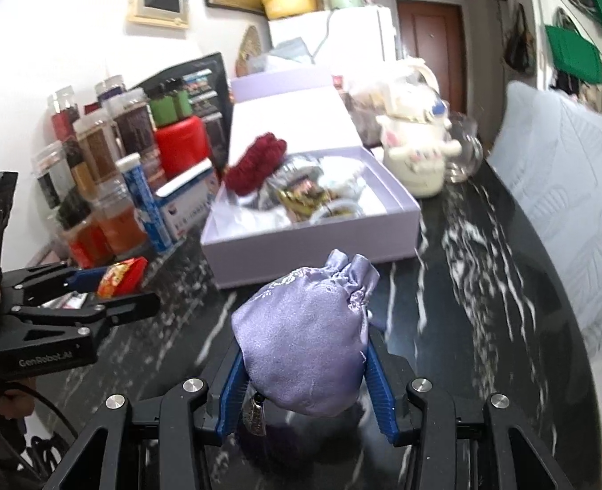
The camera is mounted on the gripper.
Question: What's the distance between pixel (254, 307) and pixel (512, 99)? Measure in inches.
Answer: 42.8 inches

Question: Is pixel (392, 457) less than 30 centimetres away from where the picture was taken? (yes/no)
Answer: yes

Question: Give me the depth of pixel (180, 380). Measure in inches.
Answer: 7.9 inches

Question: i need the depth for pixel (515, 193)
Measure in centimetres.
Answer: 42.4 centimetres

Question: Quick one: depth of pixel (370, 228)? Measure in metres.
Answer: 0.261 metres

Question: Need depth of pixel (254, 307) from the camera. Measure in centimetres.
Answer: 11.1 centimetres

